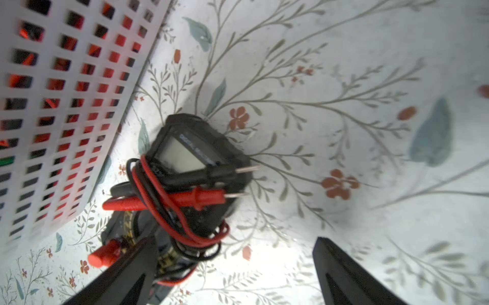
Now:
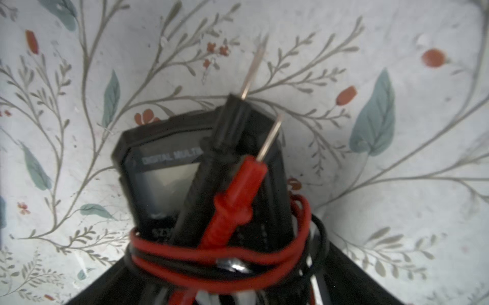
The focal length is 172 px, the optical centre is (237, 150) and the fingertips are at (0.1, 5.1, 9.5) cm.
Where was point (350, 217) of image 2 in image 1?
[406, 225]
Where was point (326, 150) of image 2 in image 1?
[385, 156]
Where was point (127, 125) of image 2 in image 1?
[223, 116]
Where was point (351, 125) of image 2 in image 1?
[410, 137]
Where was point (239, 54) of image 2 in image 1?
[320, 75]
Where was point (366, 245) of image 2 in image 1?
[423, 258]
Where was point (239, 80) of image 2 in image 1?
[317, 93]
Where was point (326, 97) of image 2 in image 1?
[389, 113]
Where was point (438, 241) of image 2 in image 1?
out of view
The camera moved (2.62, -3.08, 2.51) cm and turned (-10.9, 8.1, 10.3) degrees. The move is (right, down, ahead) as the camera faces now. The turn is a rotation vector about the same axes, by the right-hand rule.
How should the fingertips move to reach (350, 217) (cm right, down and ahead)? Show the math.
In image 1: (406, 225)
Lens distortion: small
Corrected for the turn = (406, 225) rotated by (10.9, -8.1, -10.3) degrees = (364, 159)
Shift in y = 159 - 217 = -58 px
Pixels from centre = 159 - 150 = 9 px
Depth = (focal length * move down - pixels from centre * move ahead) / shift = (172 * (-3.08) - 9 * 2.51) / (-58) = (-529.76 - 22.59) / (-58) = -552.35 / (-58) = 9.5 cm
Right of the camera: about 6.3 cm
Down from the camera: about 3.5 cm
From the fingertips = (right, down, depth) - fingertips = (6.3, 3.5, 9.5) - (0.1, 5.1, 9.5) = (6.2, -1.6, 0.0) cm
Between the fingers? no
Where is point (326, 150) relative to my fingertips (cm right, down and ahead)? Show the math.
In image 1: (385, 156)
Lens distortion: small
Corrected for the turn = (385, 156) rotated by (10.9, -8.1, -10.3) degrees = (346, 102)
Shift in y = 102 - 150 = -48 px
Pixels from centre = 102 - 150 = -48 px
Depth = (focal length * move down - pixels from centre * move ahead) / shift = (172 * (-3.08) - (-48) * 2.51) / (-48) = (-529.76 - (-120.48)) / (-48) = -409.28 / (-48) = 8.5 cm
Right of the camera = (x - centre x) * depth / focal length = (326 - 237) * 8.5 / 172 = 4.4 cm
Down from the camera = (y - centre y) * depth / focal length = (150 - 150) * 8.5 / 172 = 0.0 cm
From the fingertips = (right, down, depth) - fingertips = (4.4, 0.0, 8.5) - (0.1, 5.1, 9.5) = (4.3, -5.1, -1.0) cm
Between the fingers? no
